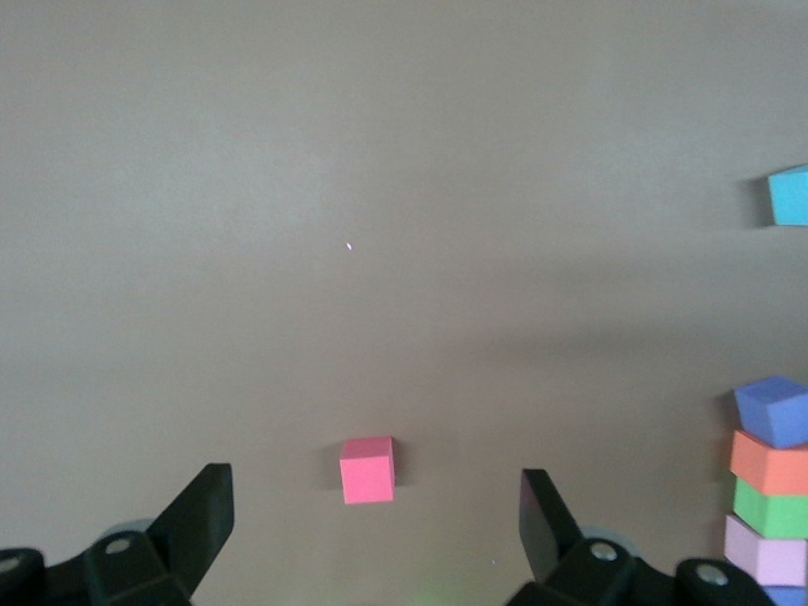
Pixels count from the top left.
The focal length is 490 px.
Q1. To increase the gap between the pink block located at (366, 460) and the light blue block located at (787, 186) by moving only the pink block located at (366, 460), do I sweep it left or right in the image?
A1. left

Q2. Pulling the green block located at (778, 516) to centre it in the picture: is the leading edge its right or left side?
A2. left

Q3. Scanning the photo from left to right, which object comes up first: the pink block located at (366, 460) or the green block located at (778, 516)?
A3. the pink block

